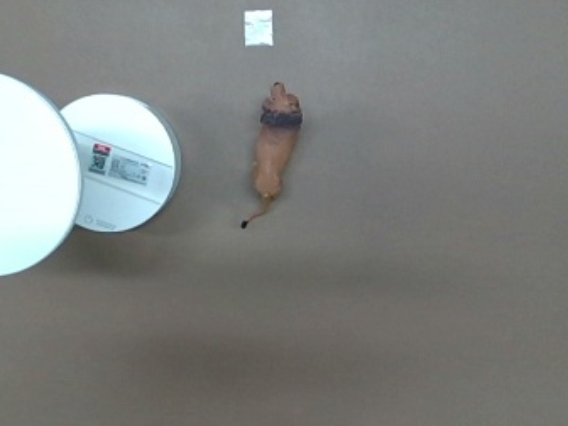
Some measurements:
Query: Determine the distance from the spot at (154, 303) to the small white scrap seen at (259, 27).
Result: 27 cm
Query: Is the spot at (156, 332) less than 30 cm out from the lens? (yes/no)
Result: no
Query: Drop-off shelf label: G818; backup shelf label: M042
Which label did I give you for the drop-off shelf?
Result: The drop-off shelf label is G818.
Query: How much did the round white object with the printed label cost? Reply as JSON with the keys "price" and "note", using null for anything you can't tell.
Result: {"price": null, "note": "I can't tell the price from what I see."}
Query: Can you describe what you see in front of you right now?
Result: I see a plain brownish-grey surface with a toy animal that looks like a lion lying on it and a small white piece near the top. On the left are two round white objects, one partly covering the other, and the one behind has a printed label with a square code.
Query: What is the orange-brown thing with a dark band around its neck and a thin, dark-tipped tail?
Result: It looks like a toy lion.
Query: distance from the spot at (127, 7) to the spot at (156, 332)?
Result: 29 cm
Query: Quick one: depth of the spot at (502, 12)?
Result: 58 cm
